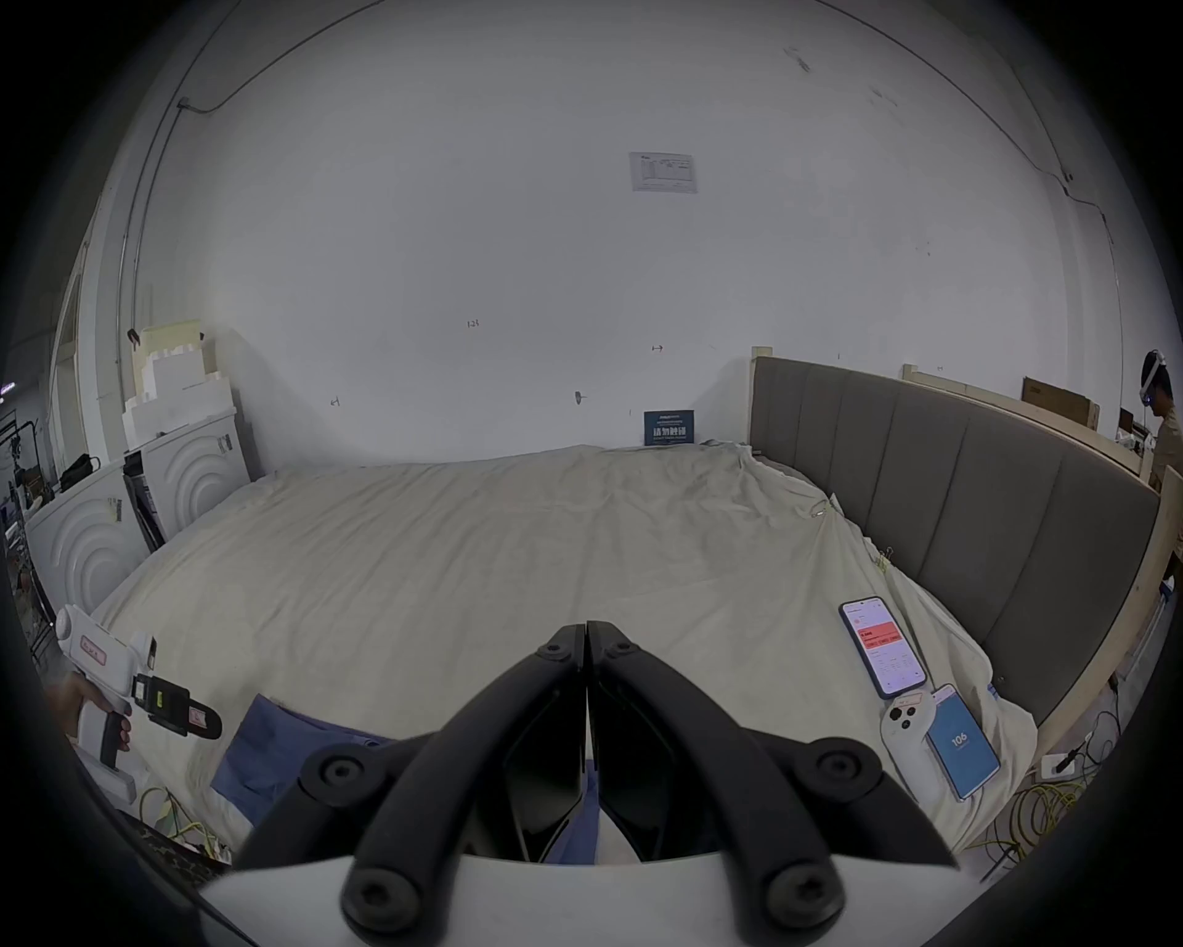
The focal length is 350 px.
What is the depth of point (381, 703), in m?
0.310
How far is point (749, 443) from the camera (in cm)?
108.1
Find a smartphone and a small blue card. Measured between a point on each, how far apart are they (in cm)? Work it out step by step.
Smartphone: pixel (877, 626), depth: about 34.2 cm
Small blue card: pixel (663, 425), depth: about 119.5 cm
Gap in the image plane: about 40.2 cm
Depth gap = 119.5 - 34.2 = 85.3 cm
Straight-line distance = sqrt(gap in the image plane^2 + depth gap^2) = sqrt(40.2^2 + 85.3^2) = 94.3 cm
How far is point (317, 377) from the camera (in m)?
1.104
